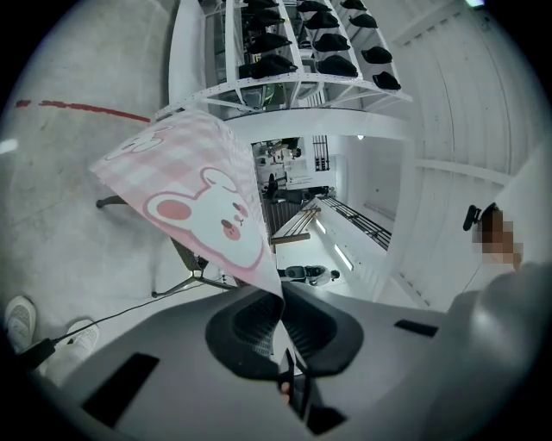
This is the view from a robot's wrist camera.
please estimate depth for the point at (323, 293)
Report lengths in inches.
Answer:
Approximately 3.1 in.
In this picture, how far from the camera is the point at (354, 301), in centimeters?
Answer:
The depth is 6.6 cm.
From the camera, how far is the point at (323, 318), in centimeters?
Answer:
Its depth is about 6.0 cm.
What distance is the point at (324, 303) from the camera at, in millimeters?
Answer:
Estimated at 67 mm.
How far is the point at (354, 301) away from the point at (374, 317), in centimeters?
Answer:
About 1.8 cm apart.
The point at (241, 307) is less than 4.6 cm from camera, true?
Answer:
No.
